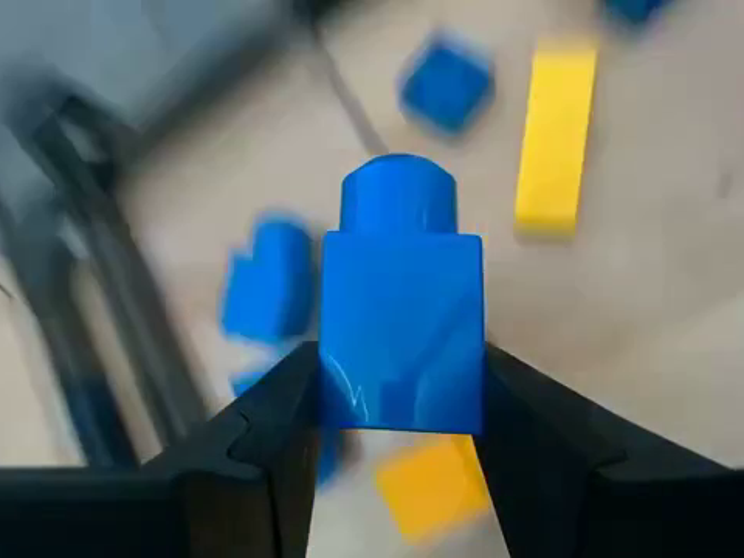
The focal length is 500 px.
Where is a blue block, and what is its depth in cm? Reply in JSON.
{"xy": [403, 281], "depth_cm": 8.8}
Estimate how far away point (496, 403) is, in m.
0.084
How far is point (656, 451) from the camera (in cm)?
6.1
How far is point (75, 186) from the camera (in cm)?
28.0
